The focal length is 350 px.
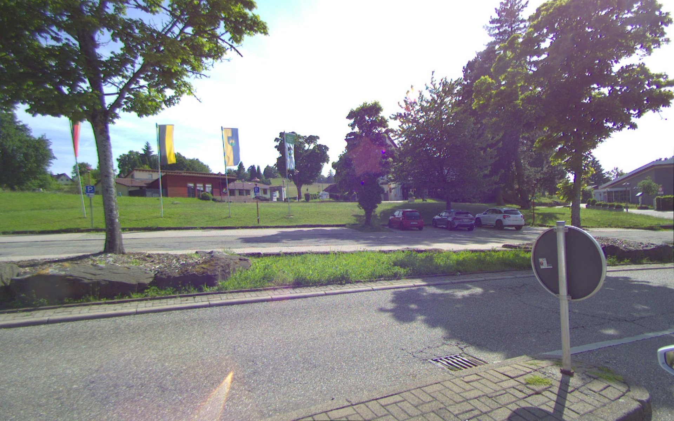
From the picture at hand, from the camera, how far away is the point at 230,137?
2811 cm

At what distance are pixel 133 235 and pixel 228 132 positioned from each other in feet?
40.1

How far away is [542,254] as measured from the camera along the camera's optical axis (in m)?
3.13

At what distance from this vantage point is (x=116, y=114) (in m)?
7.41

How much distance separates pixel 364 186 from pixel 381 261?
58.4 feet

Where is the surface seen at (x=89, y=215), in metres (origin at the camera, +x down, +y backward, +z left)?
(0.15, -24.80, 17.95)

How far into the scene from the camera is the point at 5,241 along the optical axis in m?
15.7

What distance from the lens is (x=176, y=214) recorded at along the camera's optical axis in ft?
89.3

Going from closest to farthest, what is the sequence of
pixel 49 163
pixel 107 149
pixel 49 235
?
pixel 107 149
pixel 49 235
pixel 49 163

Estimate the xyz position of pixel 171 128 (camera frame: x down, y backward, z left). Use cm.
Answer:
(-622, -2645, 1289)

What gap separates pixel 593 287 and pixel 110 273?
9.11 meters

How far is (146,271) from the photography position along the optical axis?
587cm

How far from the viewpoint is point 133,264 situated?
619 centimetres

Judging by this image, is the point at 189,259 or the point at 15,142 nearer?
the point at 189,259

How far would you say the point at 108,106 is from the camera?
6.78 meters

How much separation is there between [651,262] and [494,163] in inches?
1066

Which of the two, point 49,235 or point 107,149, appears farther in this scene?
point 49,235

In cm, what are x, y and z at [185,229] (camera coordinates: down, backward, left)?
(104, -2224, 990)

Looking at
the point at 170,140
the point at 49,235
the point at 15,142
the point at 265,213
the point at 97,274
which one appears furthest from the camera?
the point at 15,142

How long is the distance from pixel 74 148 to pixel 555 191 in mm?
28503

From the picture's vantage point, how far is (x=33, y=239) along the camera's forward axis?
16.5 metres

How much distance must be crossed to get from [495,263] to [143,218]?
24676mm

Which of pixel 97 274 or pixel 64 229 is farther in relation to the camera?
pixel 64 229
